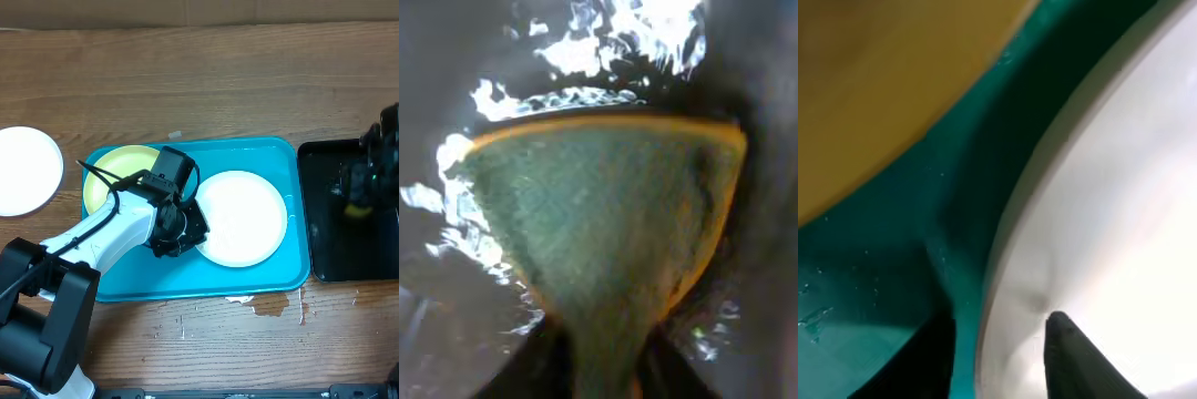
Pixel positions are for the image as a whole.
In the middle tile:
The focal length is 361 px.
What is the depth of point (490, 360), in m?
0.108
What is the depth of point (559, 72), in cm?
8.3
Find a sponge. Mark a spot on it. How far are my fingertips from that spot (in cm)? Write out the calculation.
Where the fingertips would meet: pixel (594, 330), depth ≈ 9.5 cm
Sponge: pixel (599, 211), depth ≈ 8.0 cm
Ahead = object depth − fingertip depth = 8.0 − 9.5 = -1.5 cm
Right of the fingertips ≈ 0.1 cm
Down from the fingertips ≈ -3.2 cm
Distance = √(ahead² + right² + down²) = √((-1.5)² + 0.1² + (-3.2)²) = 3.5 cm
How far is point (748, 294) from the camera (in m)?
0.092
